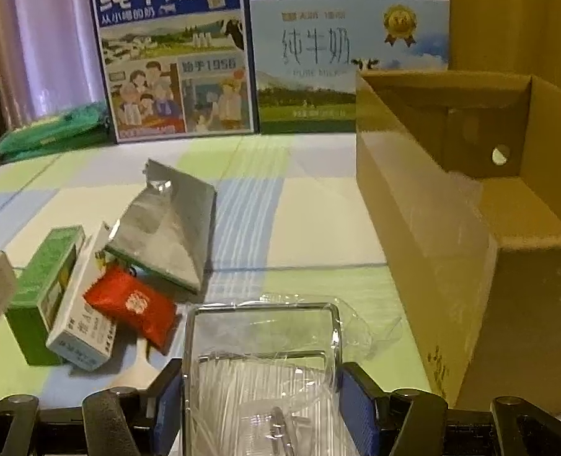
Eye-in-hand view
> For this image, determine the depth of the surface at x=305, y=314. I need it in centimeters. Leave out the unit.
14.6
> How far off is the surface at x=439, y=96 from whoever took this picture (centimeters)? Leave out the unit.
46.5
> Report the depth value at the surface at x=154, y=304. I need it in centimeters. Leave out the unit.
32.3
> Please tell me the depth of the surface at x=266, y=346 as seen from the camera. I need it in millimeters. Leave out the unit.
141
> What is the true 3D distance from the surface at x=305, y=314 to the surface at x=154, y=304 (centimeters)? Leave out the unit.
20.5
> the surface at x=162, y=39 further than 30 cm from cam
yes
